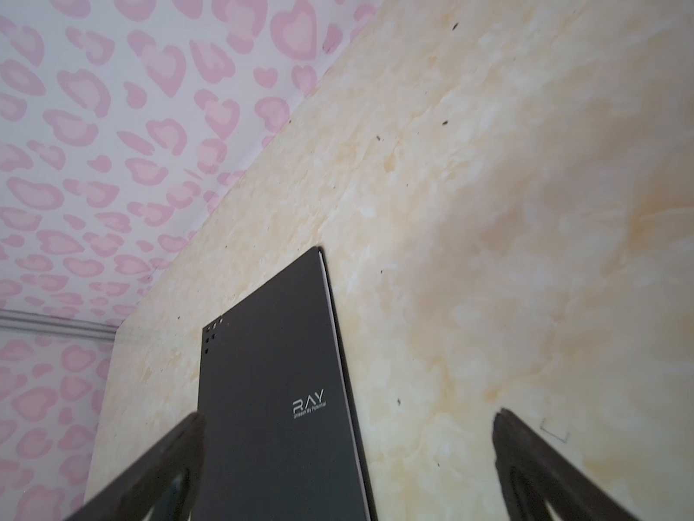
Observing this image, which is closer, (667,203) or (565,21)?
(667,203)

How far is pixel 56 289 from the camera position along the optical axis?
69.0 cm

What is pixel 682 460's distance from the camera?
0.132m

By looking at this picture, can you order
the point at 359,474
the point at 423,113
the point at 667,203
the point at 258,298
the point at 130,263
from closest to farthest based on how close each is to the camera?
the point at 667,203, the point at 359,474, the point at 423,113, the point at 258,298, the point at 130,263

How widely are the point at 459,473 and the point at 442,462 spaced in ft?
0.039

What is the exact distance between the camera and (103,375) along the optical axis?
2.624 feet

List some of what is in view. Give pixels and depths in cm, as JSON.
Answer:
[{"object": "folder", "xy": [266, 383], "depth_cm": 32.3}]

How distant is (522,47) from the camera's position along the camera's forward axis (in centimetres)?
24.5

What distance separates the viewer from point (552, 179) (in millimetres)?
201

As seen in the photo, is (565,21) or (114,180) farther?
(114,180)

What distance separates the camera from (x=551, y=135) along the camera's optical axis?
210mm

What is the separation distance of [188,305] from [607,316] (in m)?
0.581

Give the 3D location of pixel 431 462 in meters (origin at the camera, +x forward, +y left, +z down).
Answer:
(0.198, -0.058, 0.129)

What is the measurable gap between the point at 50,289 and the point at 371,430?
2.796 ft

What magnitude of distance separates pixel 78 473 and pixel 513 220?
3.302ft

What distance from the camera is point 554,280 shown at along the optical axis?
0.601 ft

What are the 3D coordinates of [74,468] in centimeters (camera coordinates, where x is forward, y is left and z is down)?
(67.3, 63.4, 45.3)

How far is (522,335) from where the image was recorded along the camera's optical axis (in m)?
0.186
